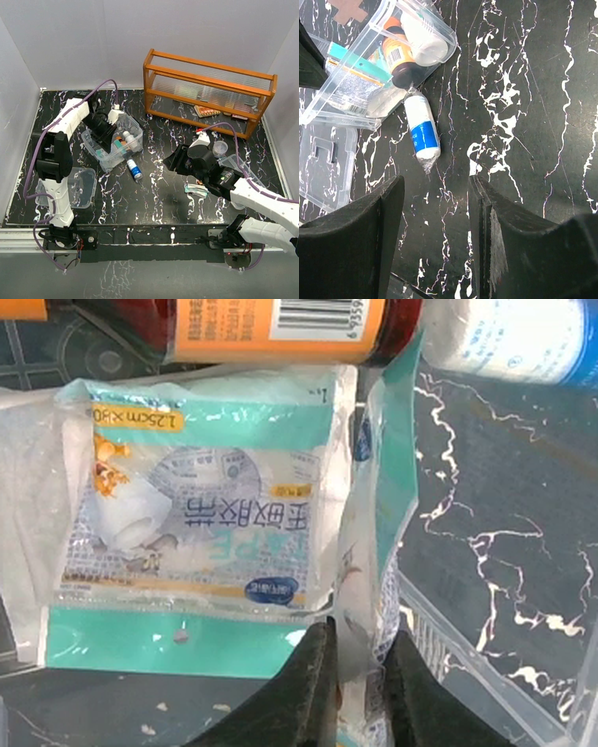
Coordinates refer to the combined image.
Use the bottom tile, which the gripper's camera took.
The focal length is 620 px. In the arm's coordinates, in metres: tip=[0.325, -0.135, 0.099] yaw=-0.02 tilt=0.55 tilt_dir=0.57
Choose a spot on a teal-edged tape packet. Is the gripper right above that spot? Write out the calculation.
Teal-edged tape packet: at (193, 520)
Going straight down, the gripper lands at: (293, 550)
Offset right in the image ≈ -0.026 m
Offset up in the image ≈ 0.012 m
Image right, in the arm's axes = (cos(yaw), sin(yaw)) = (cos(-0.02), sin(-0.02)) = (1.000, -0.020)
Image up, in the arm's axes = (-sin(yaw), cos(yaw)) = (0.020, 1.000)
Move = offset right × image right + offset up × image up = -0.026 × (1.000, -0.020) + 0.012 × (0.020, 1.000) = (-0.026, 0.013) m
New position = tip + move = (0.325, -0.135) + (-0.026, 0.013) = (0.299, -0.122) m
Length of the move = √((-0.026)² + 0.013²) = 0.029 m
Lined up (within 0.02 m)? 0.029 ≥ 0.02, so no
